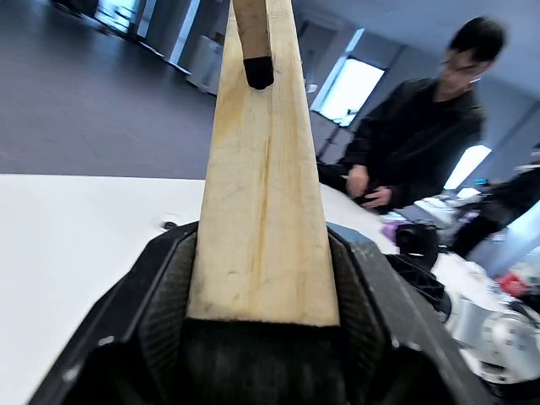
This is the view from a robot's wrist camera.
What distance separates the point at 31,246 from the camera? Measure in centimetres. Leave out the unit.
28.7
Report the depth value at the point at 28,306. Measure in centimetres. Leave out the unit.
23.9
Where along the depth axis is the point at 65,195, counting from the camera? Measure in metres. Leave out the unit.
0.371
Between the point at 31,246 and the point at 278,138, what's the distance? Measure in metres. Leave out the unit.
0.338
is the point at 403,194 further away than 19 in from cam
Yes.
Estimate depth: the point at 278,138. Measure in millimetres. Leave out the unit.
96
